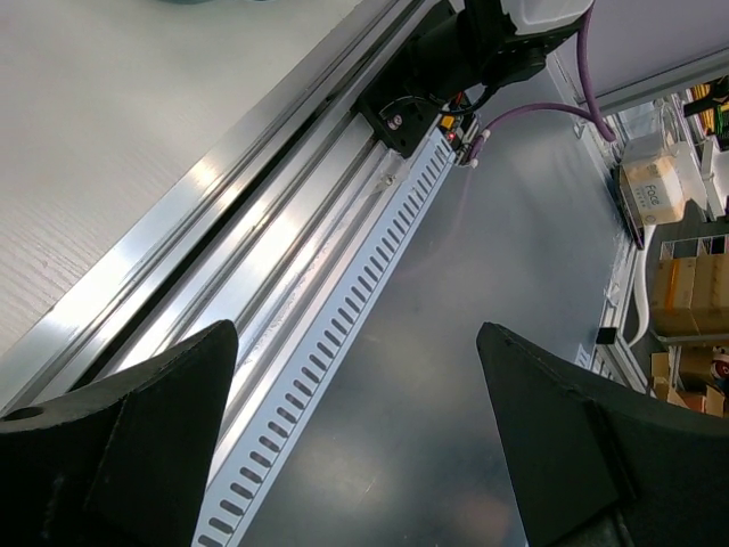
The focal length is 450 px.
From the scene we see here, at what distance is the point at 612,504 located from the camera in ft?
0.237

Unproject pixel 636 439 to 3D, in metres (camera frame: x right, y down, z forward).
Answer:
(0.041, 0.024, 0.066)

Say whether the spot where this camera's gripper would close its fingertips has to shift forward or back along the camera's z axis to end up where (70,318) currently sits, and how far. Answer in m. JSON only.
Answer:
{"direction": "forward", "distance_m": 0.085}

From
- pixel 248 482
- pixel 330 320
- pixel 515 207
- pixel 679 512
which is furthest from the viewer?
pixel 515 207

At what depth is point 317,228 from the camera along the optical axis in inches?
13.55

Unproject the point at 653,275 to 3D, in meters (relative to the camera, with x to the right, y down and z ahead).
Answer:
(2.250, -0.020, 3.446)

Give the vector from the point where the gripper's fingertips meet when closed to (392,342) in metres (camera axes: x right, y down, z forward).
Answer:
(0.025, 0.037, 0.235)

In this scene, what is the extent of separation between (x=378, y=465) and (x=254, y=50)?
335 mm

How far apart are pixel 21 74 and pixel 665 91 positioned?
29.10 inches

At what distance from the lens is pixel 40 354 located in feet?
0.737

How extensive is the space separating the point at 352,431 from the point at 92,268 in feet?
0.707

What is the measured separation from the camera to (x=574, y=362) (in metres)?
0.605

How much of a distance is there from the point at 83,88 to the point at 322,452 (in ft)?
0.922

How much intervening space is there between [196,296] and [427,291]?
0.714 feet

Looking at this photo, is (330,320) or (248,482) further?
(330,320)

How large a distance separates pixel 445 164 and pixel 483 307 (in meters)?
0.156

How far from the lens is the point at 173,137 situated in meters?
0.279

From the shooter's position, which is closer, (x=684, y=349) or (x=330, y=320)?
(x=330, y=320)

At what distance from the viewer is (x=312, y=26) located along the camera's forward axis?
361 mm

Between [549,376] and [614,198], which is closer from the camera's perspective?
[549,376]

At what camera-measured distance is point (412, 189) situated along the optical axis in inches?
16.50

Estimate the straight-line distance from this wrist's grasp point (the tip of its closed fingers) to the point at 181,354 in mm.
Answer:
59

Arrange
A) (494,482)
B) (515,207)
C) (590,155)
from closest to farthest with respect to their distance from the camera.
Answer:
1. (494,482)
2. (515,207)
3. (590,155)

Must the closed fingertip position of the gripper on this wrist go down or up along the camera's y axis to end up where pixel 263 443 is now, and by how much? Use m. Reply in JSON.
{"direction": "down", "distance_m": 0.092}

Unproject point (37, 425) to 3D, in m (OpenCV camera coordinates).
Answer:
(-0.048, 0.021, 0.063)

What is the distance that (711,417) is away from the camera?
0.074 metres

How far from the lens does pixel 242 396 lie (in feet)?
0.953
